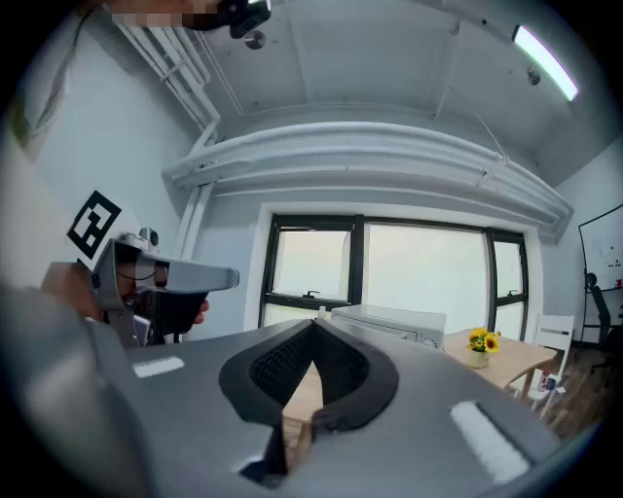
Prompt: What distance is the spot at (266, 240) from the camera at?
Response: 1467 mm

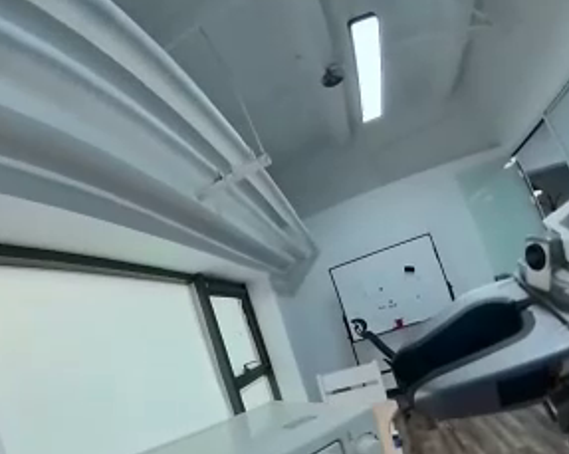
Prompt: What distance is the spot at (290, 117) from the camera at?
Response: 3130 mm

